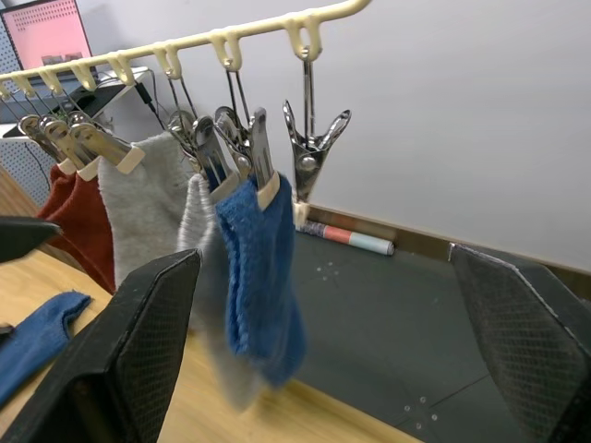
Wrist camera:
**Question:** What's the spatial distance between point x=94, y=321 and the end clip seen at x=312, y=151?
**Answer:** 0.166 meters

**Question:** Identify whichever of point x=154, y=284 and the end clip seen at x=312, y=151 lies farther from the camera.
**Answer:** The end clip seen at x=312, y=151

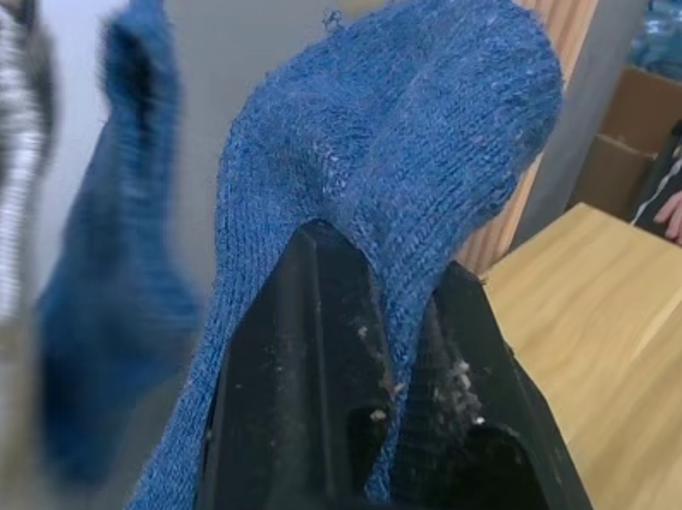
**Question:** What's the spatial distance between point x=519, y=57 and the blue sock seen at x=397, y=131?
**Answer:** 0.017 meters

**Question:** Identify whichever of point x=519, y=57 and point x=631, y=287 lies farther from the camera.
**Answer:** Point x=631, y=287

